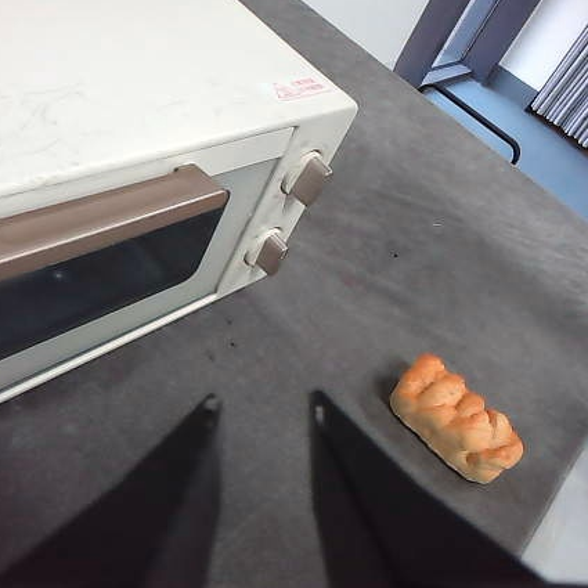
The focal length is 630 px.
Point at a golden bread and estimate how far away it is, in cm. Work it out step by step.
Location: (455, 417)
Endpoints: (432, 450), (480, 395)
Apparent size = sqrt((480 - 432)**2 + (450 - 395)**2) = 73 px
Actual size ~ 5.8 cm
Distance = focal length * actual size / apparent size = 630 * 5.8 / 73 = 50.1 cm
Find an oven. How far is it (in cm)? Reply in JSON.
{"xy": [21, 108], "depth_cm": 28.7}
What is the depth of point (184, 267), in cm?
43.0
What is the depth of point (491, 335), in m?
0.65
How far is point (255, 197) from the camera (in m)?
0.42
